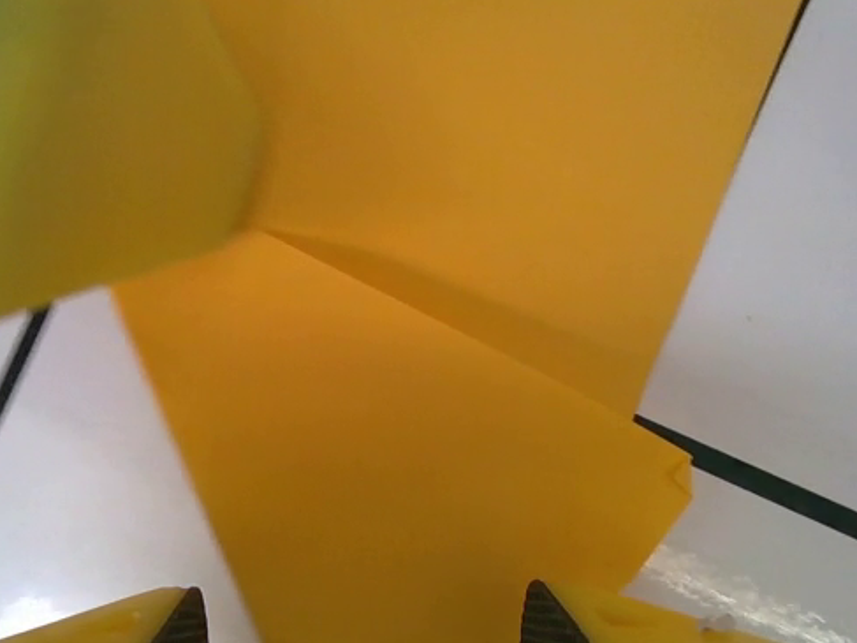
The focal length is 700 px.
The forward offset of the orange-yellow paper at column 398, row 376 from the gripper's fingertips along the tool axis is 1.5 in.
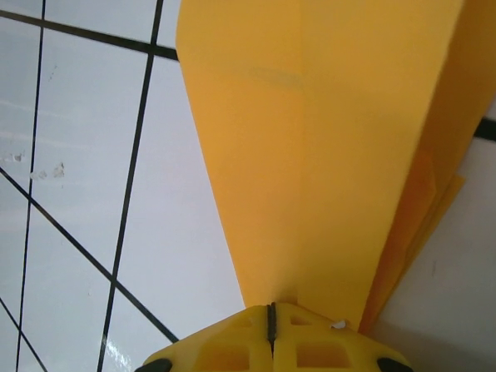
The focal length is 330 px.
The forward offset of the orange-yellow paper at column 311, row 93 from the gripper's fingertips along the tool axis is 0.5 in.
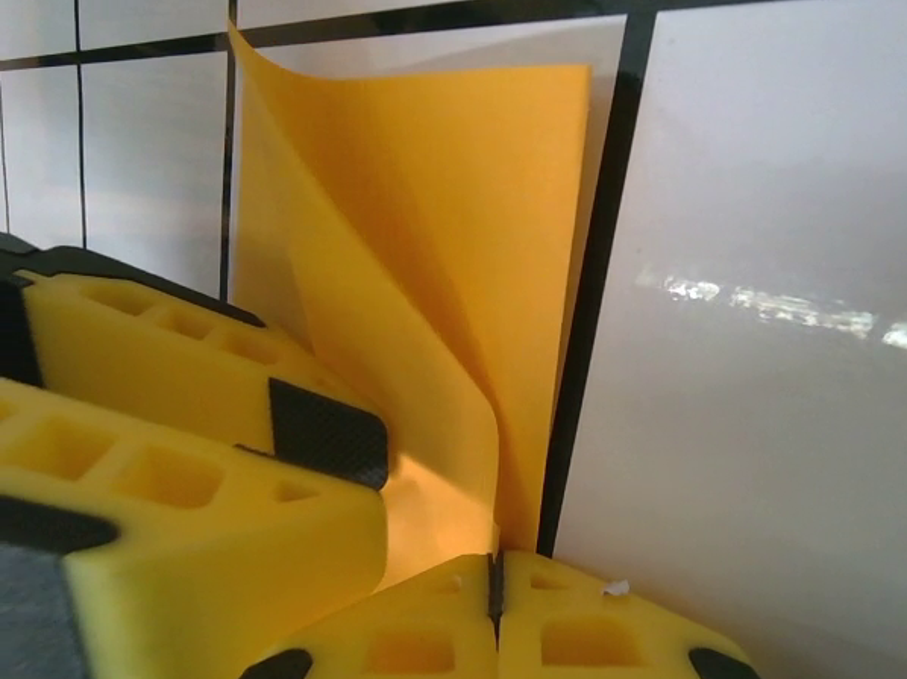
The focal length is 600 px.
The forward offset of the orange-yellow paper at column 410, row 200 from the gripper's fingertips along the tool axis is 1.1 in.
